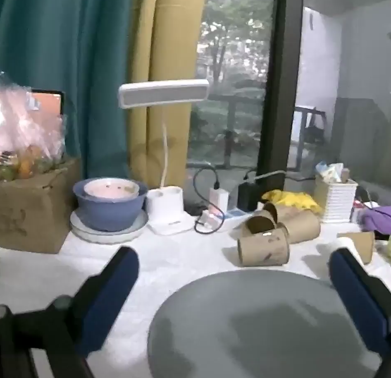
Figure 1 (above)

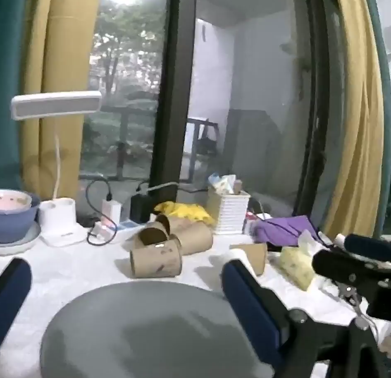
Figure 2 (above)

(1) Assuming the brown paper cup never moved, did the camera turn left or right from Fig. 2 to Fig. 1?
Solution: left
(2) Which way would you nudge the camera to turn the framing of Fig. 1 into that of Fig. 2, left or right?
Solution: right
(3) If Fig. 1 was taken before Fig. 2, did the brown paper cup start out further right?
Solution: yes
